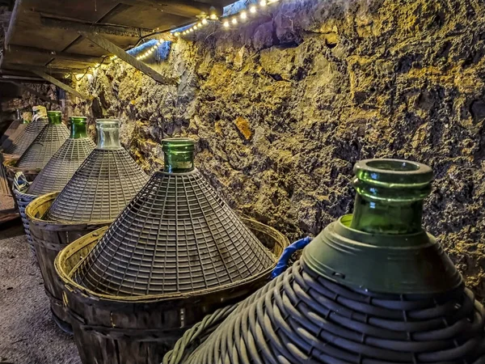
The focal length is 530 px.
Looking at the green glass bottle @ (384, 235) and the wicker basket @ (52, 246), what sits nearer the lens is the green glass bottle.
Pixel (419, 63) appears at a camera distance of 1.05 m.
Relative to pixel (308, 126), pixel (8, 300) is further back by 0.60 m.
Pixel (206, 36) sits 1.69 m from the camera.
